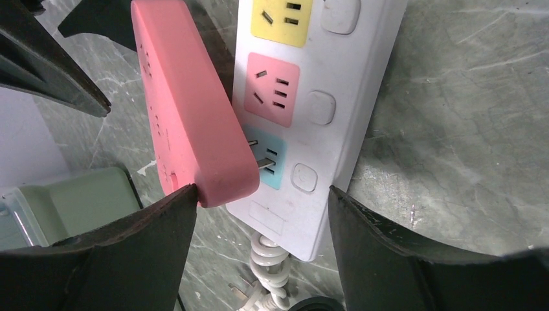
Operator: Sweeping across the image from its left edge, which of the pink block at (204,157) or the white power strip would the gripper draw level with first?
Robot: the pink block
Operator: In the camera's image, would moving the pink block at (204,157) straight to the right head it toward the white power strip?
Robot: yes
